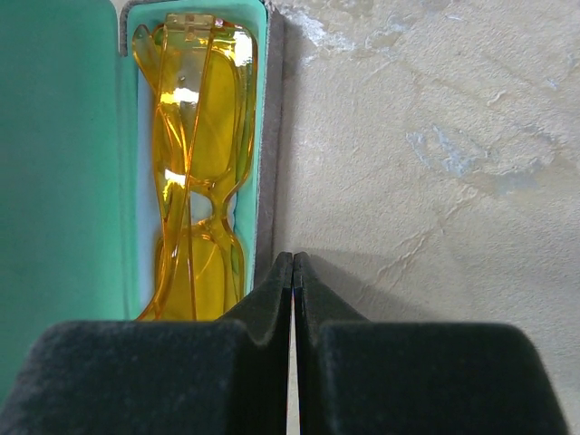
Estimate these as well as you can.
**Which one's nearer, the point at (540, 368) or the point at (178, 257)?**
the point at (540, 368)

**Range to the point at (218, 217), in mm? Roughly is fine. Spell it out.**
one hundred fifty millimetres

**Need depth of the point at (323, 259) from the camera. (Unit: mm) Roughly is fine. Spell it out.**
one hundred fifty millimetres

